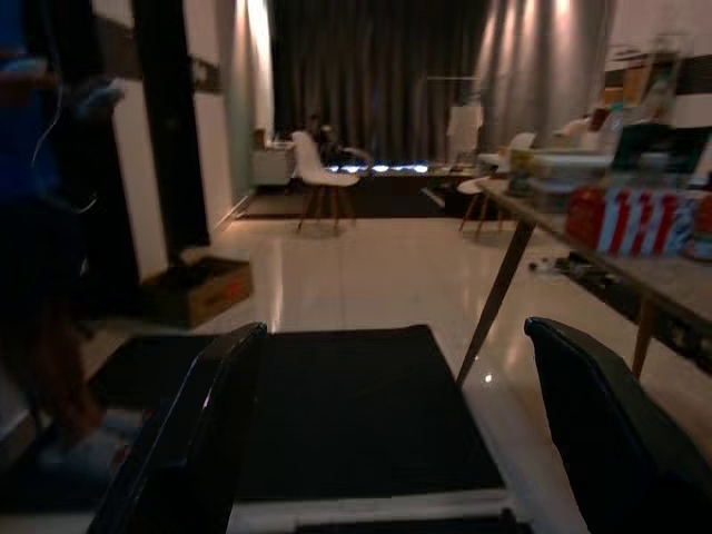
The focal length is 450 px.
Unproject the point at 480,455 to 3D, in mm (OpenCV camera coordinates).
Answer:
(340, 536, 1240)

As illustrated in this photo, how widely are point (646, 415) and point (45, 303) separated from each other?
1248 mm

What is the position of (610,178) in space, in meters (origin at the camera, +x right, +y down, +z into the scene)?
(0.553, -0.182, 0.979)

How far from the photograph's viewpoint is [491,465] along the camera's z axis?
1206 mm

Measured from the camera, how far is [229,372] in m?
0.083

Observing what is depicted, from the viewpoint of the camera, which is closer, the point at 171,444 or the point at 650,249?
the point at 171,444

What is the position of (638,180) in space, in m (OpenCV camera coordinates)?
(0.595, -0.171, 0.948)

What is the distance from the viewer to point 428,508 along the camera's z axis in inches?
42.39

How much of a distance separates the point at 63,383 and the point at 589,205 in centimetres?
129.6

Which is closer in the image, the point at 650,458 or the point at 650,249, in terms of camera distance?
the point at 650,458

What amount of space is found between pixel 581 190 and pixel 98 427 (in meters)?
1.344

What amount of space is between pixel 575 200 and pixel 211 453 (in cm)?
92.1

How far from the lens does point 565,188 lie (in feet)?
3.388

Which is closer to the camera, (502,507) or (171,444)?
(171,444)

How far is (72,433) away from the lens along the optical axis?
1193 millimetres

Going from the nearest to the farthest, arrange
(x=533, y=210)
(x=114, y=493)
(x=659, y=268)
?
(x=114, y=493)
(x=659, y=268)
(x=533, y=210)

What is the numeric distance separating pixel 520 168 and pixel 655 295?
1.944ft

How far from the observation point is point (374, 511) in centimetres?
107.2

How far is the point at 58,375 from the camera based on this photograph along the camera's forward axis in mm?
1132

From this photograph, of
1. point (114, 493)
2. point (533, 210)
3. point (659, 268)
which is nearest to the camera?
point (114, 493)

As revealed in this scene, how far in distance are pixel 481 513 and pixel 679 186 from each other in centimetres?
85.3

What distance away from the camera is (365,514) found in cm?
106.1

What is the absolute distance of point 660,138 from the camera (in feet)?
3.026
